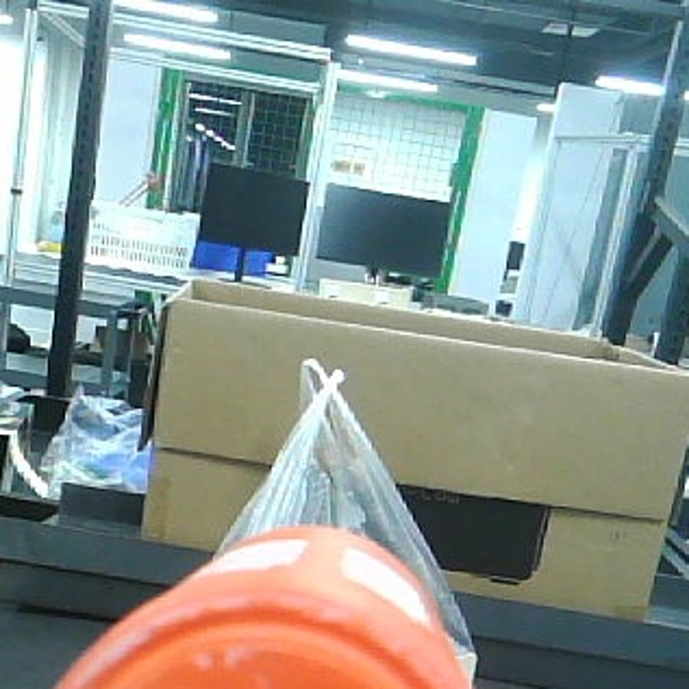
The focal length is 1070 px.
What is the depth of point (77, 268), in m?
1.86
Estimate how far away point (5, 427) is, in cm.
144.9
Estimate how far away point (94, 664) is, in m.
0.09
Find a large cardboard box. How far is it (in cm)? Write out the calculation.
Location: (531, 446)
Edge pixels: (154, 403), (680, 488)
Size in pixels = sqrt((680 - 154)^2 + (488 - 403)^2) = 533 px
Physical size ≈ 45.5 cm
Depth = focal length * physical size / size in pixels = 1070 * 45.5 / 533 = 91.3 cm
